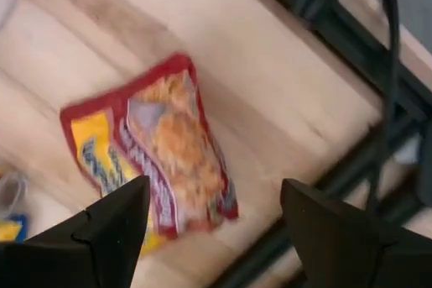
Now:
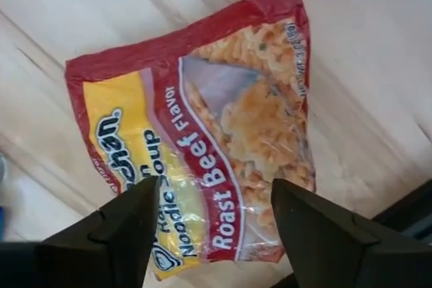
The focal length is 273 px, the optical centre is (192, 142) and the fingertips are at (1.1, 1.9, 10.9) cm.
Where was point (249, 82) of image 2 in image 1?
[164, 112]
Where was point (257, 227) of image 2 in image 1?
[184, 207]
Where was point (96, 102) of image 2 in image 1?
[79, 133]
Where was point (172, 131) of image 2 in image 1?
[124, 147]
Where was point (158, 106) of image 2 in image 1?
[116, 131]
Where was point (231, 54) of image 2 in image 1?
[154, 96]
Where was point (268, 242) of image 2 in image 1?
[193, 216]
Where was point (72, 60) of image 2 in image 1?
[63, 109]
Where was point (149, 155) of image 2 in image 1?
[112, 163]
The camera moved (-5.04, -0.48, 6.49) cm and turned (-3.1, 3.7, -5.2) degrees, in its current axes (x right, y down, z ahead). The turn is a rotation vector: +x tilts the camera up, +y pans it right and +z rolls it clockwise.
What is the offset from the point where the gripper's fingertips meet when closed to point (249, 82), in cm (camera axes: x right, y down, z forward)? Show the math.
In image 1: (164, 112)
Lens distortion: small
Without the rotation = (164, 112) rotated by (3.1, -3.7, 5.2) degrees = (149, 93)
Disparity in x = 149 - 249 = -100 px
Pixels from centre = 149 - 192 = -43 px
Depth = (focal length × move right - pixels from centre × move ahead) / disparity = (273 × (-5.04) - (-43) × 6.49) / (-100) = (-1375.92 - (-279.07)) / (-100) = -1096.85 / (-100) = 11.0 cm
Right of the camera = (x - centre x) × depth / focal length = (249 - 192) × 11.0 / 273 = 2.3 cm
Down from the camera = (y - centre y) × depth / focal length = (82 - 142) × 11.0 / 273 = -2.4 cm
Offset = (right, down, depth) - fingertips = (2.3, -2.4, 11.0) - (1.1, 1.9, 10.9) = (1.2, -4.3, 0.1) cm
Would closing now pinch that exact spot? no
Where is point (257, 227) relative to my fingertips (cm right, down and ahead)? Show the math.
In image 1: (184, 207)
Lens distortion: small
Without the rotation = (184, 207) rotated by (3.1, -3.7, 5.2) degrees = (161, 190)
Disparity in x = 161 - 257 = -96 px
Pixels from centre = 161 - 192 = -31 px
Depth = (focal length × move right - pixels from centre × move ahead) / disparity = (273 × (-5.04) - (-31) × 6.49) / (-96) = (-1375.92 - (-201.19)) / (-96) = -1174.73 / (-96) = 12.2 cm
Right of the camera = (x - centre x) × depth / focal length = (257 - 192) × 12.2 / 273 = 2.9 cm
Down from the camera = (y - centre y) × depth / focal length = (227 - 142) × 12.2 / 273 = 3.8 cm
Offset = (right, down, depth) - fingertips = (2.9, 3.8, 12.2) - (1.1, 1.9, 10.9) = (1.8, 1.9, 1.3) cm
Would closing now pinch that exact spot? no
